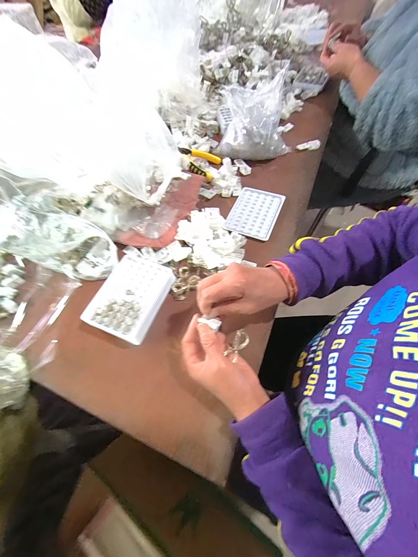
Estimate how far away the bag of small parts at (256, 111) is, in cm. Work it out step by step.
Opposite edges: (285, 61), (284, 154)
Real span ≈ 21.5 cm
Apparent span = √((285 - 284)² + (154 - 61)²) = 93 px
Focal length ≈ 230 px
Distance = focal length × real span / apparent span = 230 × 21.5 / 93 = 53.2 cm
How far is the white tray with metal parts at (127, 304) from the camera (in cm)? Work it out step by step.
Opposite edges: (149, 259), (108, 334)
Real span ≈ 14.2 cm
Apparent span = √((149 - 108)² + (334 - 259)²) = 85 px
Distance = focal length × real span / apparent span = 230 × 14.2 / 85 = 38.4 cm
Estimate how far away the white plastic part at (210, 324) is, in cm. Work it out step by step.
Opposite edges: (197, 318), (218, 330)
Real span ≈ 3.1 cm
Apparent span = √((218 - 197)² + (330 - 318)²) = 24 px
Distance = focal length × real span / apparent span = 230 × 3.1 / 24 = 29.7 cm
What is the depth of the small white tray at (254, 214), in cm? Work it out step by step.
Opposite edges: (264, 190), (245, 237)
Real span ≈ 10.4 cm
Apparent span = √((264 - 245)² + (237 - 190)²) = 51 px
Distance = focal length × real span / apparent span = 230 × 10.4 / 51 = 46.9 cm
